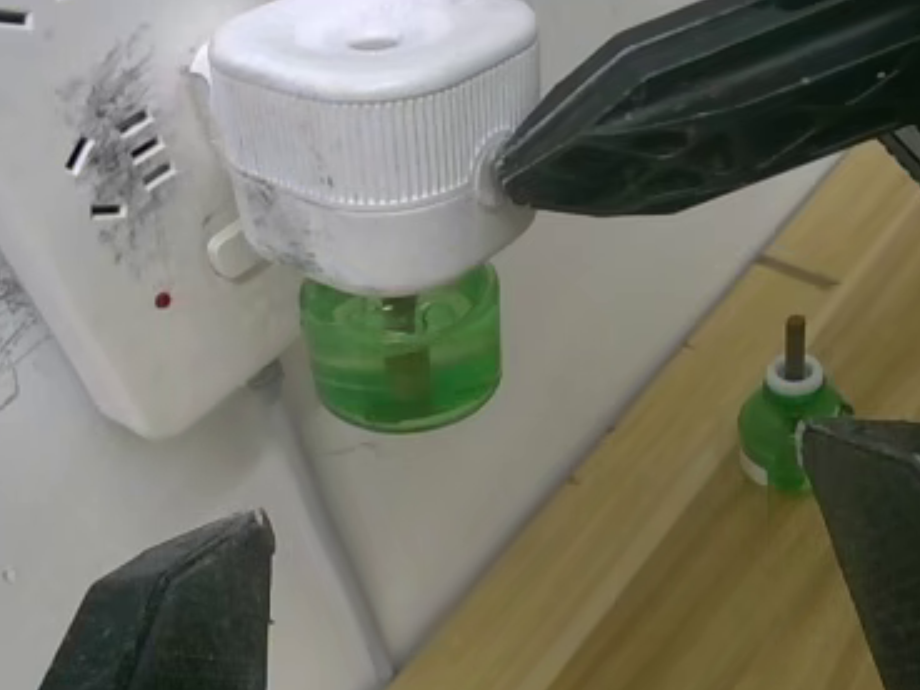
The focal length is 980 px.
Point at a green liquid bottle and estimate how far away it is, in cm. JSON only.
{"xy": [398, 353], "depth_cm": 21.0}
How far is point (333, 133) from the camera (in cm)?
17.3
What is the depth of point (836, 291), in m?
0.484
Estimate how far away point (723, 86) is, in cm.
15.3
